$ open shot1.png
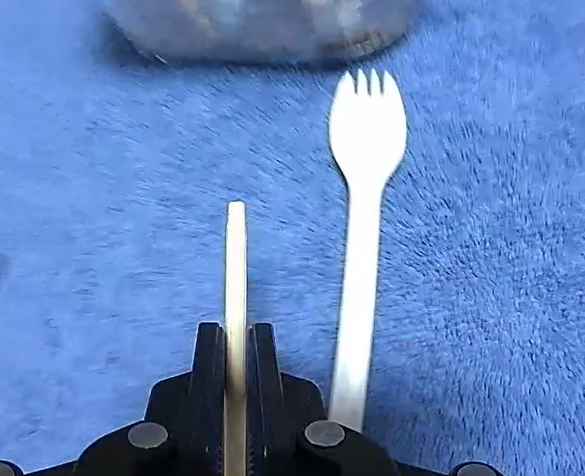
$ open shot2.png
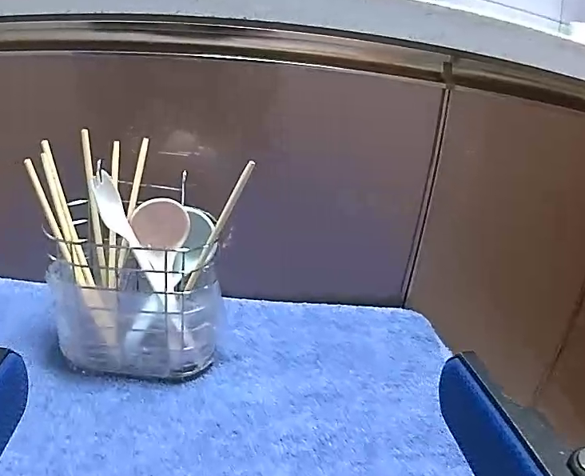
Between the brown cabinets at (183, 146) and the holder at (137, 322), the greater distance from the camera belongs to the brown cabinets.
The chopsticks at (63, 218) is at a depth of 366 mm.
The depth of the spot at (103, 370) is 390 mm.
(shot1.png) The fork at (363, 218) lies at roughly 160 mm from the camera.
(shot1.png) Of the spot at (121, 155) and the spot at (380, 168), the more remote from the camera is the spot at (121, 155).
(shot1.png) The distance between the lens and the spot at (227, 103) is 195 mm.
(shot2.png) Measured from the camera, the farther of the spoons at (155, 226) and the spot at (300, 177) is the spot at (300, 177).
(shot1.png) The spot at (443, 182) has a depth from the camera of 168 mm.
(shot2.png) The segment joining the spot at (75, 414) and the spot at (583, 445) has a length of 929 mm.
